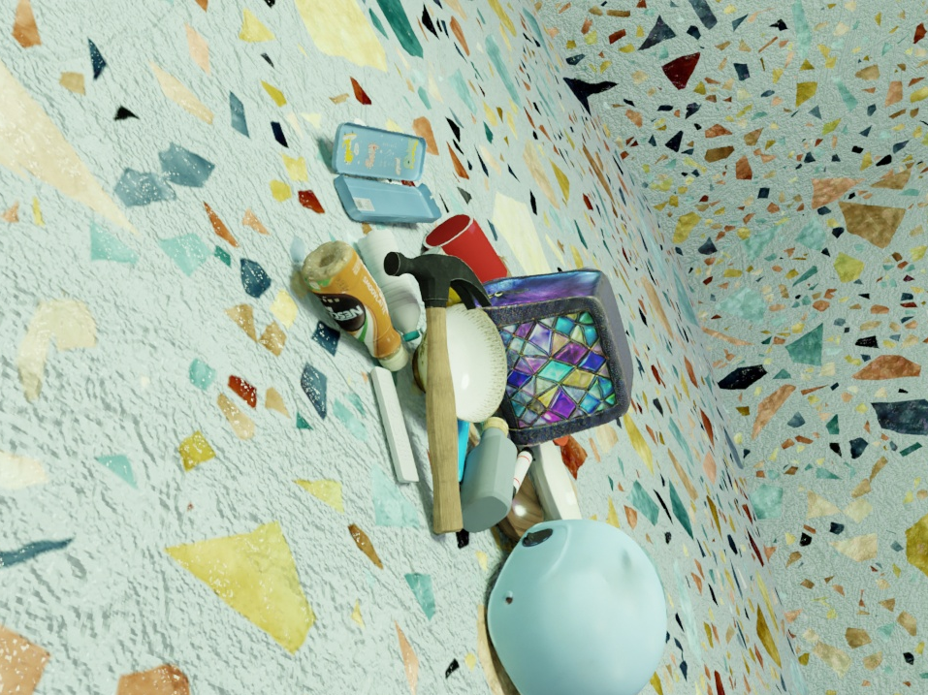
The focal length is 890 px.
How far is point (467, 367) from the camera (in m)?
1.043
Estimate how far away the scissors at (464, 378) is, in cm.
115.9
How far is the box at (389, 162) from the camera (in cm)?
116.1
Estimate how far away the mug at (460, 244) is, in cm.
128.1
